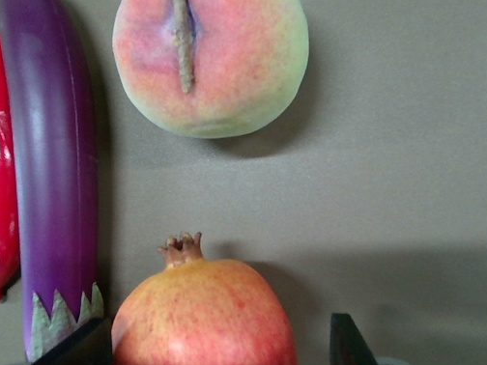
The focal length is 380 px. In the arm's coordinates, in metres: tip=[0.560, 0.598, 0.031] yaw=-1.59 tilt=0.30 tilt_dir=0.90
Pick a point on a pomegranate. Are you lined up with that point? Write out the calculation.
Pomegranate: pixel (206, 338)
Where the gripper would land: (224, 321)
Offset right in the image ~ 0.004 m
Offset up in the image ~ 0.004 m
Image right, in the arm's axes = (cos(yaw), sin(yaw)) = (cos(-1.59), sin(-1.59)) = (-0.019, -1.000)
Image up, in the arm's axes = (-sin(yaw), cos(yaw)) = (1.000, -0.019)
Move = offset right * image right + offset up * image up = 0.004 * (-0.019, -1.000) + 0.004 * (1.000, -0.019) = (0.004, -0.004) m
Target = tip + move = (0.560, 0.598) + (0.004, -0.004) = (0.564, 0.594) m
Distance to move = sqrt(0.004**2 + (-0.004)**2) = 0.006 m
Lined up (within 0.02 m)? 0.006 < 0.02, so yes
